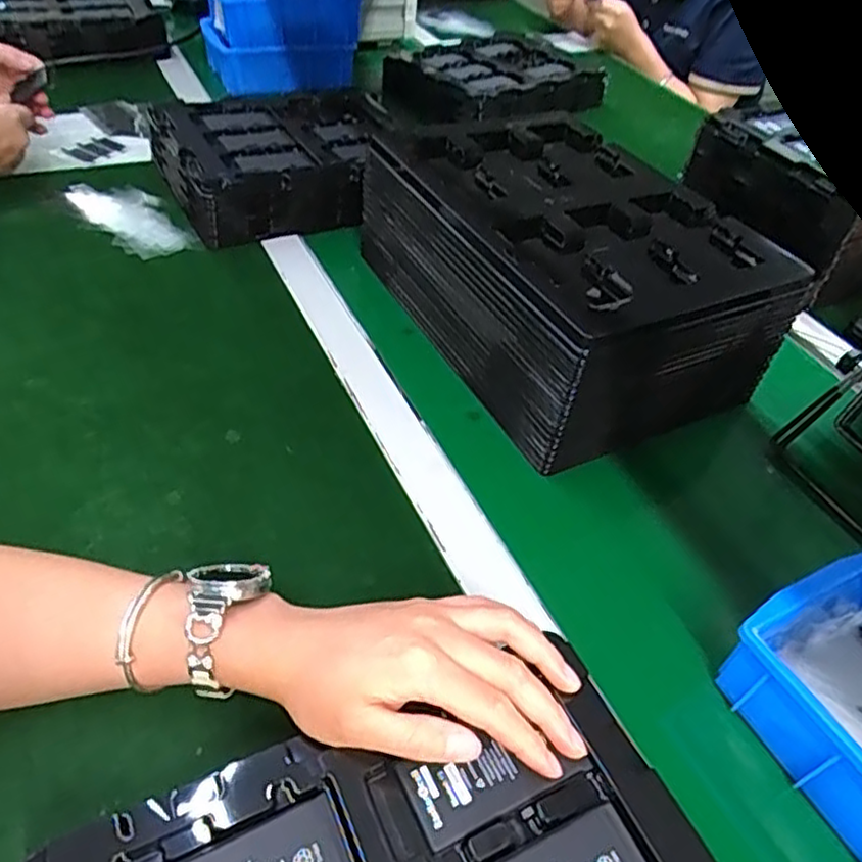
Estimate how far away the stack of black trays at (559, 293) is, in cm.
62.5
